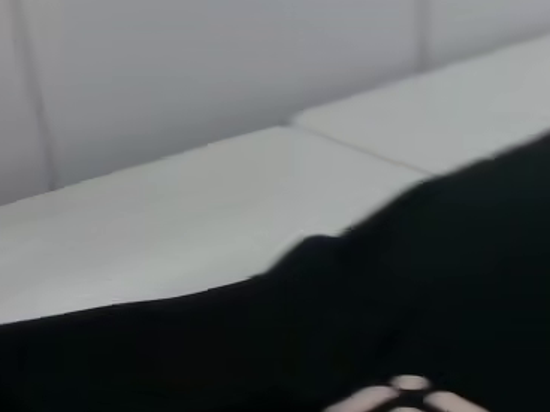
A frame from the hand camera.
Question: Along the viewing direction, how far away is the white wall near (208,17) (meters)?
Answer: 0.85m

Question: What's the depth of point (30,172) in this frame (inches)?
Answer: 32in

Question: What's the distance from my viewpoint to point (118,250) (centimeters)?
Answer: 63cm

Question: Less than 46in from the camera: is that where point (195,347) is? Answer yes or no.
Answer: Yes

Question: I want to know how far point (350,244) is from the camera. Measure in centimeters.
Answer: 58cm

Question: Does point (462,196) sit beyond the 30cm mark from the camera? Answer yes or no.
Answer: Yes

